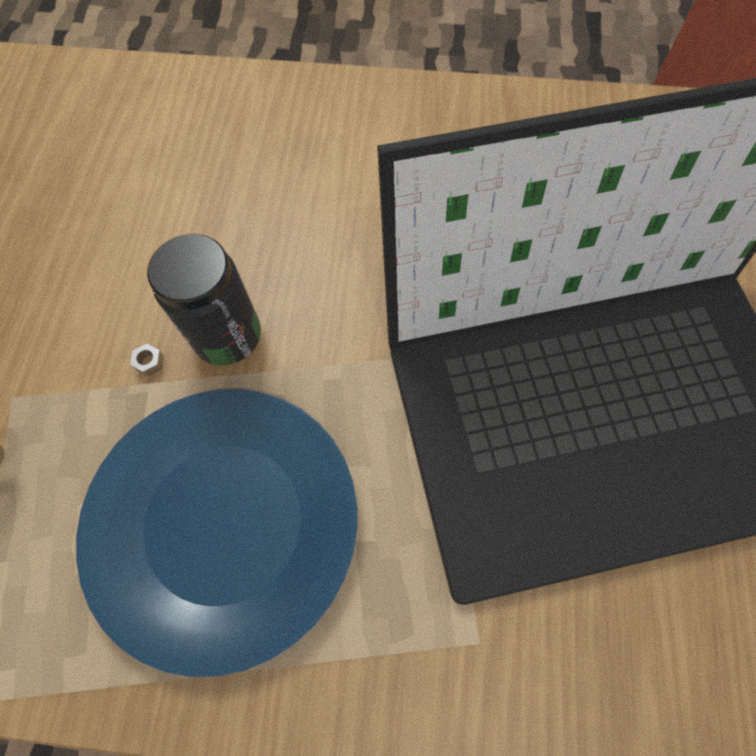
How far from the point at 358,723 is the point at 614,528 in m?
0.260

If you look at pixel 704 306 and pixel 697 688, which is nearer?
pixel 697 688

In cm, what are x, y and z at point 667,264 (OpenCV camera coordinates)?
(27.0, -10.5, 53.0)

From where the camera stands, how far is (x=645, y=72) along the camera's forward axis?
1613 millimetres

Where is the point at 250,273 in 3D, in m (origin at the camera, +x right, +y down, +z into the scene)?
(-0.134, -0.110, 0.598)

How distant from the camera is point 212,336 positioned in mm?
495

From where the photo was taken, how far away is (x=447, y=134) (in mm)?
367

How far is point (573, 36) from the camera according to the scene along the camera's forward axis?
65.80 inches

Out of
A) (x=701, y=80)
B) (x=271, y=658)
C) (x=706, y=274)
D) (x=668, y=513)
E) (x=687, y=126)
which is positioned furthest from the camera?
(x=701, y=80)

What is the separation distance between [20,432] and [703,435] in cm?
62.9

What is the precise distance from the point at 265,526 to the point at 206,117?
1.612ft

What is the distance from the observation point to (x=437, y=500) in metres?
0.493

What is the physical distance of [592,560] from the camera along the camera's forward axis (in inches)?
18.60

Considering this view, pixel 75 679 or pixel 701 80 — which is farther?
pixel 701 80

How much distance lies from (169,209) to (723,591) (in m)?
0.654

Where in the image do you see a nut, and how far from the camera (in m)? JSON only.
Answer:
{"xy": [142, 354], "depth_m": 0.556}

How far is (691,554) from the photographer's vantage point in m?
0.486

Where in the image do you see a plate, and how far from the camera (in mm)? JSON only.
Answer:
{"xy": [216, 533], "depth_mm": 492}

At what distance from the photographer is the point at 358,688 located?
1.478 ft
